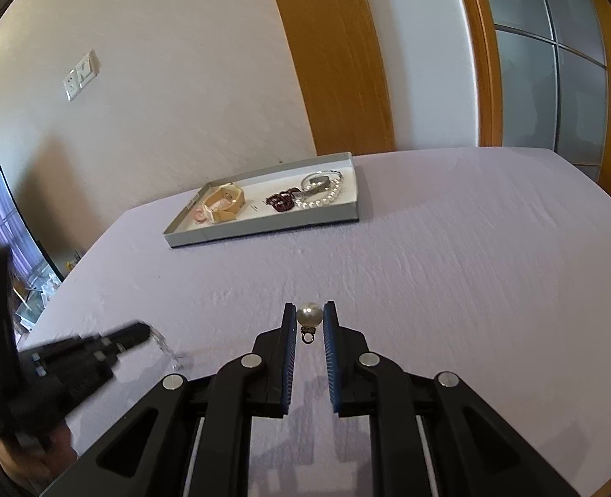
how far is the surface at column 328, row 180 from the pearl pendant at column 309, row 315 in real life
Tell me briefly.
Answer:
roughly 289 millimetres
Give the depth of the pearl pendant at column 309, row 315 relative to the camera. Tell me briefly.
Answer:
Maybe 121 millimetres.
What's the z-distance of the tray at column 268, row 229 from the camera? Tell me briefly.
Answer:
The tray at column 268, row 229 sits about 333 millimetres away.
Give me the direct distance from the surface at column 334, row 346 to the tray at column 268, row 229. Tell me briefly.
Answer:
That's roughly 260 millimetres.
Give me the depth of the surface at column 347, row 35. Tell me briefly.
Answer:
Looks like 343 millimetres.
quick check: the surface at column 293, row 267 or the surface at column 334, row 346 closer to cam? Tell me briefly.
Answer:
The surface at column 334, row 346 is the nearer one.
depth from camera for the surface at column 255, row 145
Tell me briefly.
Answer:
I'd say 526 millimetres.
